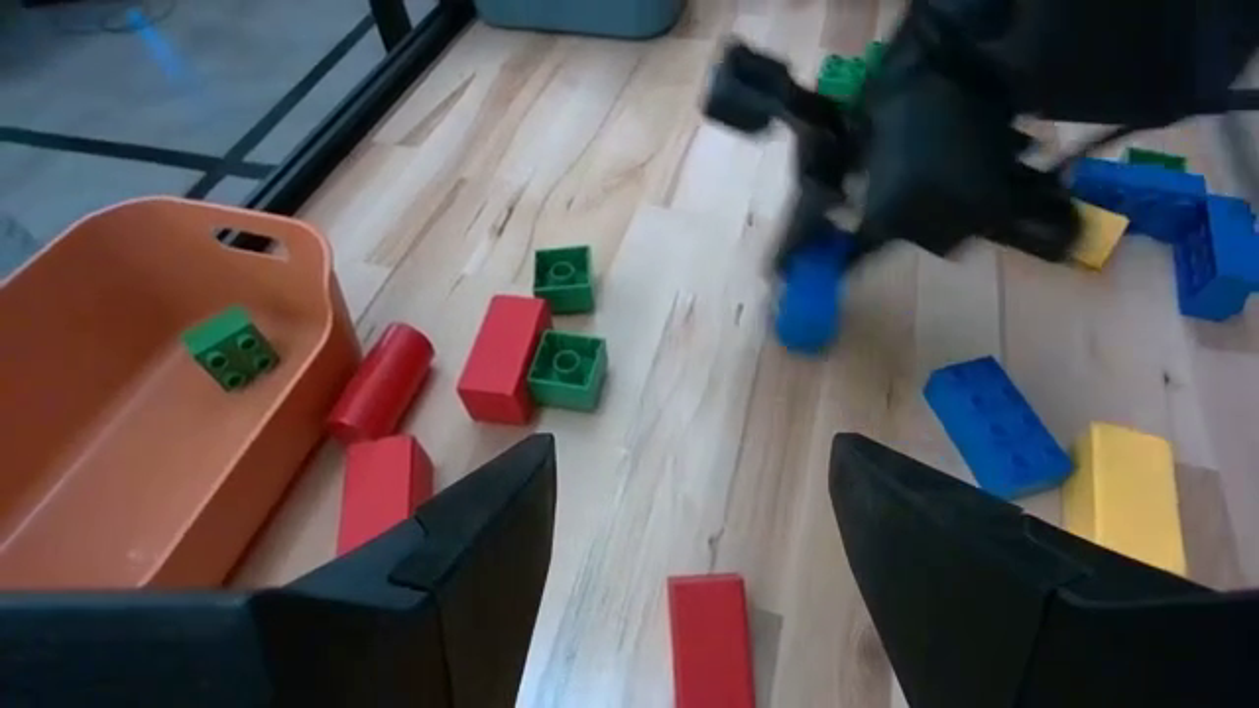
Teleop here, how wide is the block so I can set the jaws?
around 3.1 cm
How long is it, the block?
around 6.3 cm
